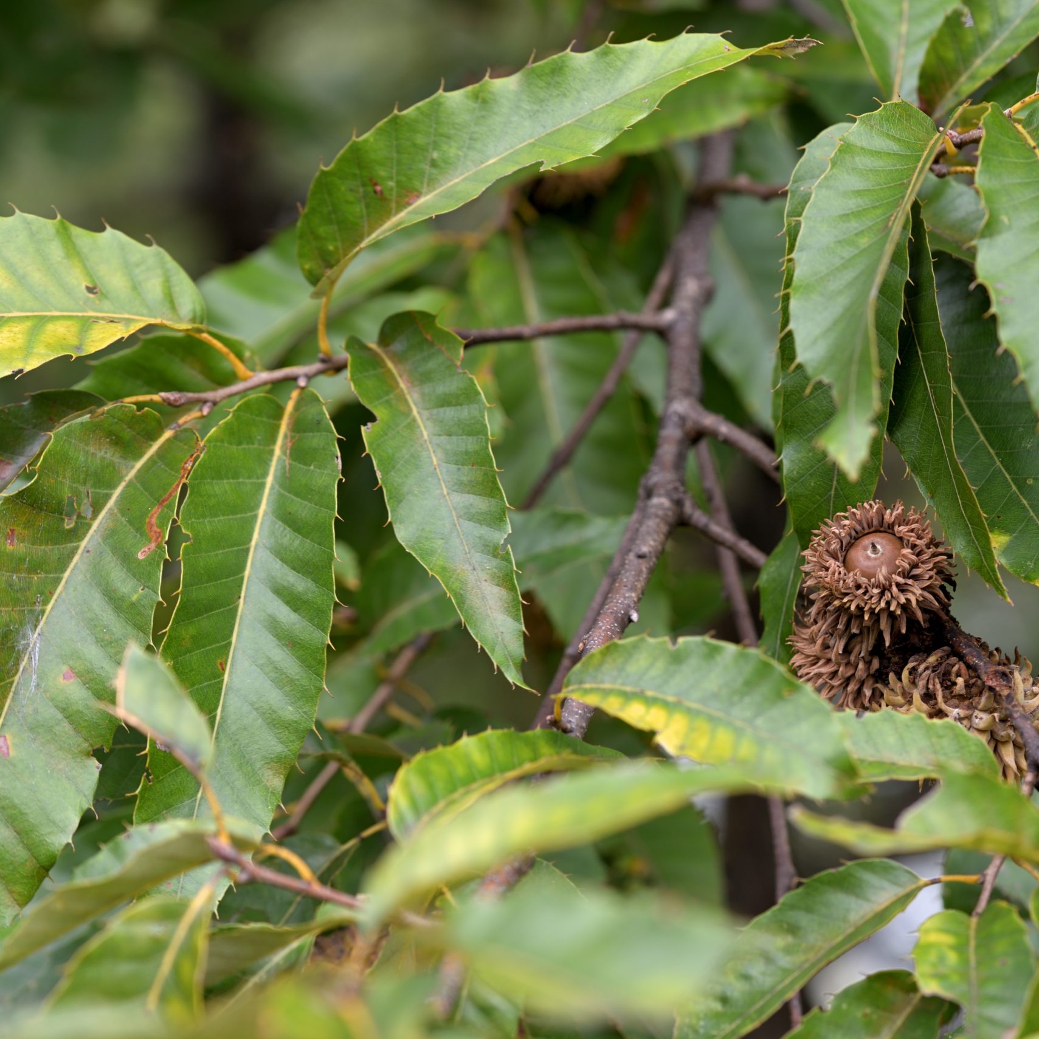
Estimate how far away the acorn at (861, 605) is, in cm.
91.0
